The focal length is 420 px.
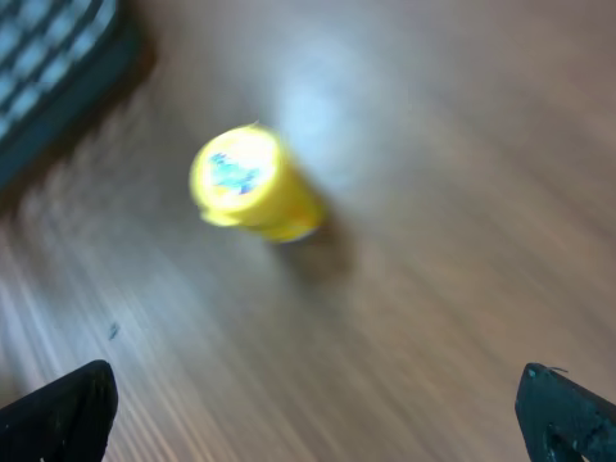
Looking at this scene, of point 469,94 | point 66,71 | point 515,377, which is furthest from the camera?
point 66,71

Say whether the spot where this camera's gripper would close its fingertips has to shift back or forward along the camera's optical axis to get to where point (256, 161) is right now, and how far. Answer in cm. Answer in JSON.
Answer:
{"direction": "forward", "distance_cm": 13.4}

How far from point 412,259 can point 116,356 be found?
0.251 meters

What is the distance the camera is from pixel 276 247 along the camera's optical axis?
0.320 meters

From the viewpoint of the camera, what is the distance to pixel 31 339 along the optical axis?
14.63 inches

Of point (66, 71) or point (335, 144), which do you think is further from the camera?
point (66, 71)

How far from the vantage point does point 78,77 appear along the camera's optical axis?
1.194 ft

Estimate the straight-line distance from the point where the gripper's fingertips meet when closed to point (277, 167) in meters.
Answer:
0.155

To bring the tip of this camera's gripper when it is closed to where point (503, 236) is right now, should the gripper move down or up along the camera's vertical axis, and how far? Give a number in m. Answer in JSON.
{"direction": "up", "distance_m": 0.031}

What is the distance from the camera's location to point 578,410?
0.236ft

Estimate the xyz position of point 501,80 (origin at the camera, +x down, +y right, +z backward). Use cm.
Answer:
(-10.8, 13.8, -29.3)

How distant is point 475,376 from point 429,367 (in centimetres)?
2.9

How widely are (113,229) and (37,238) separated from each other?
84 millimetres

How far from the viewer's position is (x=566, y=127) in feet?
0.902

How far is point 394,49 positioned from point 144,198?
0.790 ft

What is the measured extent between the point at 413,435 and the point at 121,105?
367 millimetres

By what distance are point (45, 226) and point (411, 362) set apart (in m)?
0.344

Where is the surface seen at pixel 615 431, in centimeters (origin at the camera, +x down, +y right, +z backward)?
(3.1, 4.8, -6.4)

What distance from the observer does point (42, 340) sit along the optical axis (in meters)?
0.368

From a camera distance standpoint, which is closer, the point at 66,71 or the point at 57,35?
the point at 57,35

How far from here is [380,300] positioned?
291mm

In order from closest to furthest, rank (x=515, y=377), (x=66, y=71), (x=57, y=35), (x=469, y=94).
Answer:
(x=515, y=377), (x=469, y=94), (x=57, y=35), (x=66, y=71)

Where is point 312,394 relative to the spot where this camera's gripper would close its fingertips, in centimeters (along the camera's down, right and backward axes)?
(8.1, 0.2, -19.9)

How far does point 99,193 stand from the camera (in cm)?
37.7

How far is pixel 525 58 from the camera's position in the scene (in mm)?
290

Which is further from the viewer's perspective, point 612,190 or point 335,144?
point 335,144

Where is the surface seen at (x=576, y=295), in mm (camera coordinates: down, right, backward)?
(41, 170, -257)
